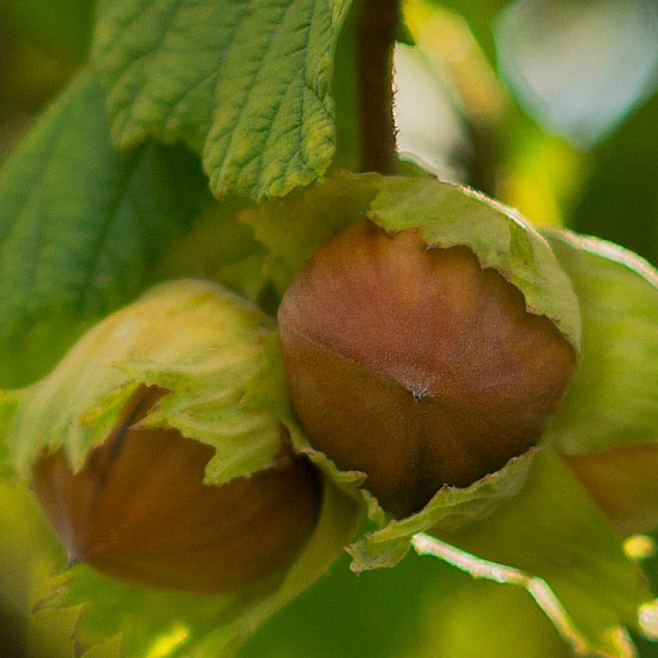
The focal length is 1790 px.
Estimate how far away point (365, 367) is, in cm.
10.9
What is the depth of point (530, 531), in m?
0.118
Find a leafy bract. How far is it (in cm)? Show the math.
Location: (434, 224)
Edge pixels: (242, 215), (565, 274)
Span in the image = sqrt((565 - 242)^2 + (274 - 215)^2) = 328 px
Physical span: about 2.1 cm
Depth = focal length * physical span / span in the image = 1790 * 2.1 / 328 = 11.5 cm
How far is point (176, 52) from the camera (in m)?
0.128
